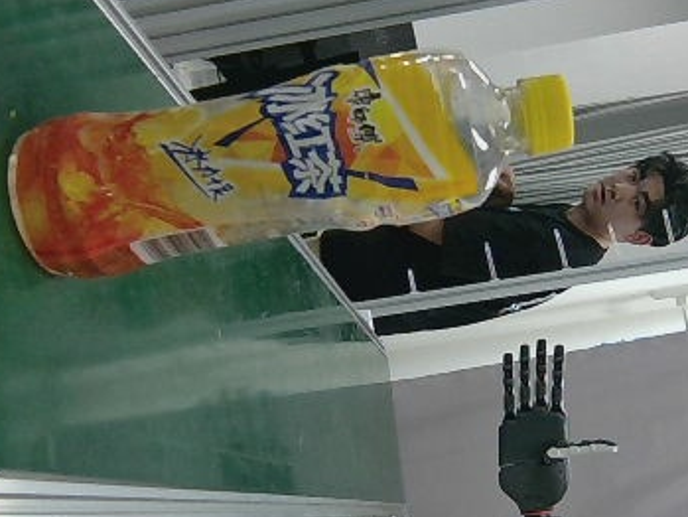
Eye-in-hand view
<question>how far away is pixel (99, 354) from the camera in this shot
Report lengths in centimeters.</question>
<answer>43.3 centimeters, roughly.</answer>
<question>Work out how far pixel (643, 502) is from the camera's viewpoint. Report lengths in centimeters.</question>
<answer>It's about 165.4 centimeters away.</answer>
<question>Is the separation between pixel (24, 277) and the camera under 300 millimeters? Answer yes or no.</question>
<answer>No.</answer>
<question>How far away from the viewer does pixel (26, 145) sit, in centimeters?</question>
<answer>I'd say 37.7 centimeters.</answer>
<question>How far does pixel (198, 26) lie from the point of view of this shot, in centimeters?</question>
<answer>Roughly 74.0 centimeters from the viewpoint.</answer>
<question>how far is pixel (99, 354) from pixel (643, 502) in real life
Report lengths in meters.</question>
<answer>1.457 meters or so.</answer>
